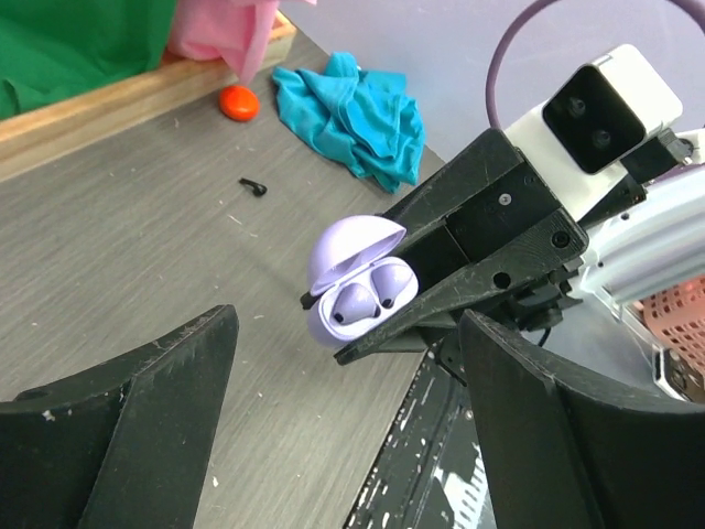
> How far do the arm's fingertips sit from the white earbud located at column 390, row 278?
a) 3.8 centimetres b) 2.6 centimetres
b
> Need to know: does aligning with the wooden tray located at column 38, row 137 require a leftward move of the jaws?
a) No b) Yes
b
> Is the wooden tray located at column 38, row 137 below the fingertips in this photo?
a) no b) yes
a
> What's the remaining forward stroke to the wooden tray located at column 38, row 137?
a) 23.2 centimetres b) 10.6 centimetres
a
